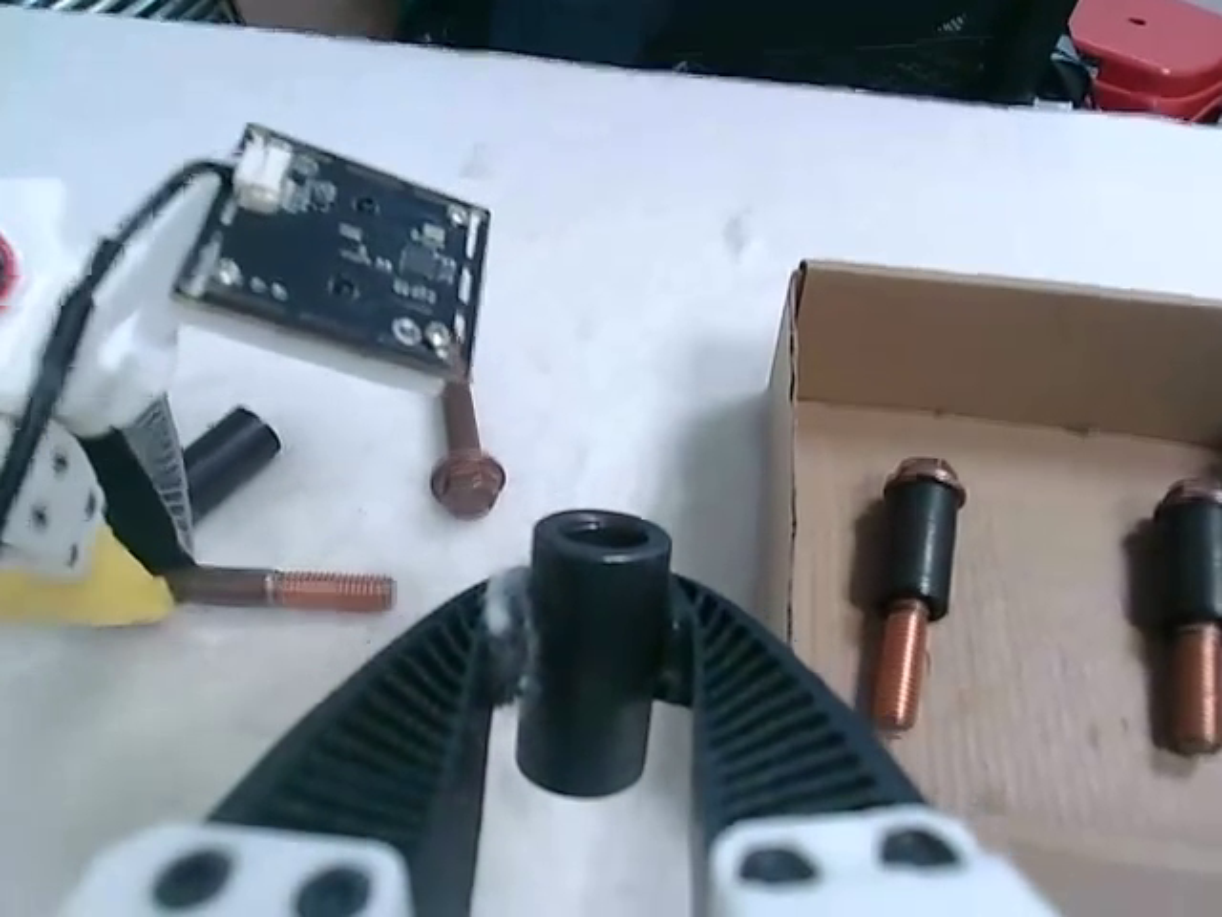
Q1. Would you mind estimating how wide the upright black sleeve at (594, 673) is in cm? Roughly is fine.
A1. I'd say 2 centimetres.

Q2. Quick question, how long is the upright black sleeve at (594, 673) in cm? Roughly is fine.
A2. I'd guess 4 centimetres.

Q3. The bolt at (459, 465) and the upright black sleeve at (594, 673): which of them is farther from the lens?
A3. the bolt

